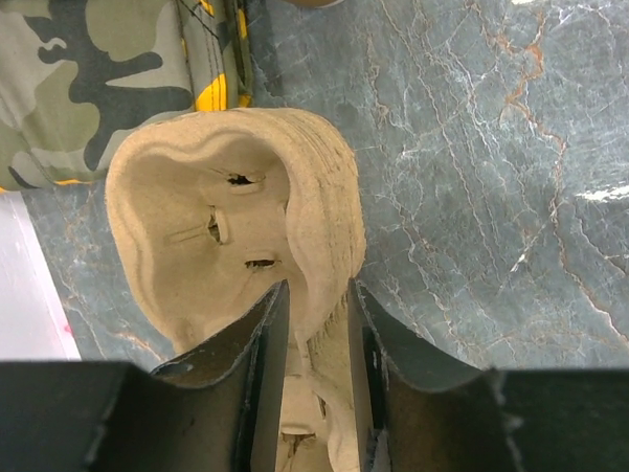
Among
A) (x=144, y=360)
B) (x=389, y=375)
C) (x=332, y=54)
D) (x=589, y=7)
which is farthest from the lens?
(x=144, y=360)

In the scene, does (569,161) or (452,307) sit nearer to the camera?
(569,161)

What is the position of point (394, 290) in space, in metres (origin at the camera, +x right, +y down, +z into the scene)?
(0.052, 0.036, 0.267)

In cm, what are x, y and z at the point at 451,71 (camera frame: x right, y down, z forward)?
(7.6, -9.1, 22.4)

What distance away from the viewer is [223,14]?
22.8 centimetres

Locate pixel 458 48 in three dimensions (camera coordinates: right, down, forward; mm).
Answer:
(78, -102, 220)

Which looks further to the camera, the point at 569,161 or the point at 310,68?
the point at 310,68

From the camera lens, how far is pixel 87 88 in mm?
257

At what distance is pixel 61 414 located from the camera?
0.104 ft

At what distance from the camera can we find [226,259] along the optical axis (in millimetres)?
218

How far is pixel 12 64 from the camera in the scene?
10.84 inches

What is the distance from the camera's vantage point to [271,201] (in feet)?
0.631

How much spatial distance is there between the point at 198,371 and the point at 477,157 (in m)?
0.206

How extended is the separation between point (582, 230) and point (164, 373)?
0.761ft

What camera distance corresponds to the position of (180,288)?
205 mm

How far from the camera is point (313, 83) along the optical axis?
25.1 centimetres

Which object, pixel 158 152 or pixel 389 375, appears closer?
pixel 389 375

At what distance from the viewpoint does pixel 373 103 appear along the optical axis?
0.242m

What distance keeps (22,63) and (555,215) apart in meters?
0.346

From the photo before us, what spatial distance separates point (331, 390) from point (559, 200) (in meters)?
0.160

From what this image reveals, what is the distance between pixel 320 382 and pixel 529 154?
164 mm

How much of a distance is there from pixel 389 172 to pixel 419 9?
90mm

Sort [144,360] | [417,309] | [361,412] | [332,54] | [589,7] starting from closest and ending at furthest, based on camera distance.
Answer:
[361,412] → [589,7] → [332,54] → [417,309] → [144,360]
